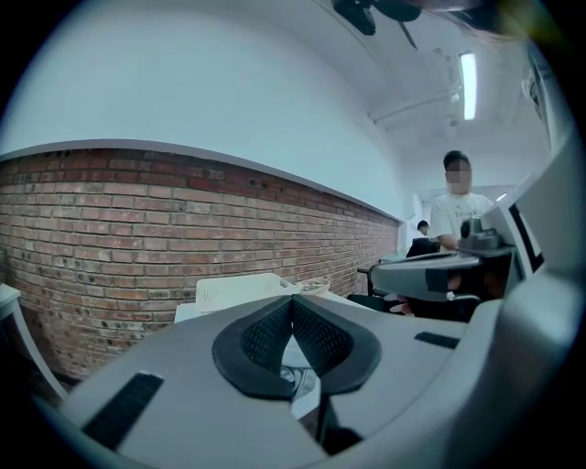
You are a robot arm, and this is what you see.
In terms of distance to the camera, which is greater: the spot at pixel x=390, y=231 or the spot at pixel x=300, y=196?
spot at pixel x=390, y=231
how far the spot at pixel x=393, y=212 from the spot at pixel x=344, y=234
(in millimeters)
1284
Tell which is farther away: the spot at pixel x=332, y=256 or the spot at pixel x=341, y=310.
spot at pixel x=332, y=256
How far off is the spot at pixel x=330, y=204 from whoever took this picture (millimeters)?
1106
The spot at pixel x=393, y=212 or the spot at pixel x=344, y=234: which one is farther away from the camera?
spot at pixel x=393, y=212
